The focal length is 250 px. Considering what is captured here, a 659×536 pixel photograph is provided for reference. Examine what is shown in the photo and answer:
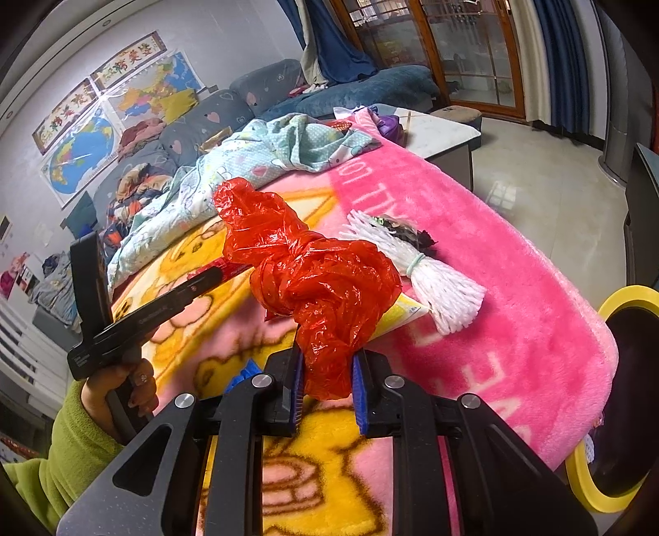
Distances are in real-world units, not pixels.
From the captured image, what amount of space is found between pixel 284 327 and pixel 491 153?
63.40 inches

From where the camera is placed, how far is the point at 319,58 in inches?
70.08

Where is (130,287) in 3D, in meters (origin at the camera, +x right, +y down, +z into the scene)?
(-0.501, 0.043, 0.500)

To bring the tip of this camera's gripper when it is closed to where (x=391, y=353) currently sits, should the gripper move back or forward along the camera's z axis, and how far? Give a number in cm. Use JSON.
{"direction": "forward", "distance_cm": 5.9}

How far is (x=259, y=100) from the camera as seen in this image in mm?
2221

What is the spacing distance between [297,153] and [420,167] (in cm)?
21.9

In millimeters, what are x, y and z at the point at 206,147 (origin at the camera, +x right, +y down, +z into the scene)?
(-457, -464, 793)

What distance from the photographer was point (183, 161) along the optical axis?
200.7cm

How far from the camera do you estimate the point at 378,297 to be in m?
0.103

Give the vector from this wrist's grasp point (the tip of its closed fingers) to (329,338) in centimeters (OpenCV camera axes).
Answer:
(0.0, -1.1, -3.5)

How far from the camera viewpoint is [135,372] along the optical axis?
0.166 meters

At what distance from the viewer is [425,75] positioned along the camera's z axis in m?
1.519

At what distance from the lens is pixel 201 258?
0.409 metres

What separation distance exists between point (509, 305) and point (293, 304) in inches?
7.00

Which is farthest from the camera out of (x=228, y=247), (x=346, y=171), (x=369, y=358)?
(x=346, y=171)

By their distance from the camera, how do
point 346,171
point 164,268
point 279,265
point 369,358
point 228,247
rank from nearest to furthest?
1. point 369,358
2. point 279,265
3. point 228,247
4. point 346,171
5. point 164,268

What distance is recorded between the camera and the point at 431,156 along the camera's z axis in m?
0.636

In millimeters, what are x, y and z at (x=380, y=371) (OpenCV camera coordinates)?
(19, 37, 85)

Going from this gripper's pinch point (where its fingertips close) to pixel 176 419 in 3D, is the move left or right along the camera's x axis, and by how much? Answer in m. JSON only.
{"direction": "left", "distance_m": 0.046}

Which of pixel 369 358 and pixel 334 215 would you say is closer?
pixel 369 358

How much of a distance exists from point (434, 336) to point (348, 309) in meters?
0.120

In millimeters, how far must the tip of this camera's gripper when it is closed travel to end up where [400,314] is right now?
72

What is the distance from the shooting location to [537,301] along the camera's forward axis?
157 mm

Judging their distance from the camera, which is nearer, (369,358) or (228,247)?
(369,358)

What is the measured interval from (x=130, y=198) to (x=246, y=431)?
87.67 inches

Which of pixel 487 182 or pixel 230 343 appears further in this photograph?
pixel 487 182

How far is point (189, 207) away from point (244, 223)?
442 mm
